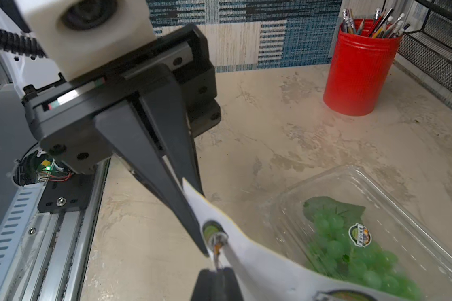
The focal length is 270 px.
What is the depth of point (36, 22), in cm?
6.9
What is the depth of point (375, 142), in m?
0.516
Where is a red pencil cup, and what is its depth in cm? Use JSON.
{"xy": [364, 55], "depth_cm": 50.2}
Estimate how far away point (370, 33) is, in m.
0.530
